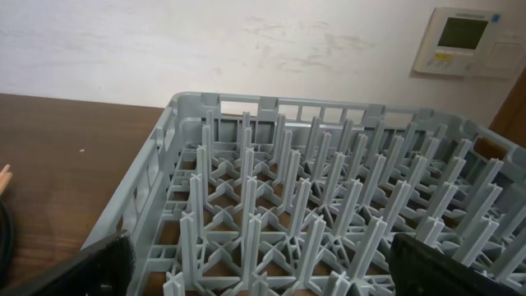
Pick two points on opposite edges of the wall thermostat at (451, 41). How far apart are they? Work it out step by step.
Actual size: about 15.4 cm
Edges: (423, 39), (492, 45)
Size in the image = sqrt((492 - 423)^2 + (45 - 39)^2) = 69 px
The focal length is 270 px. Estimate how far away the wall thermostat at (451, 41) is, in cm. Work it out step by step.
Depth = focal length * actual size / size in the image = 270 * 15.4 / 69 = 60.3 cm
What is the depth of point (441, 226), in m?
0.230
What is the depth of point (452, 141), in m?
0.485
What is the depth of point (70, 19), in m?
0.529
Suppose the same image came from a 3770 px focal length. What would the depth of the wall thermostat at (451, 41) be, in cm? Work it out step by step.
Depth = focal length * actual size / size in the image = 3770 * 15.4 / 69 = 841.4 cm
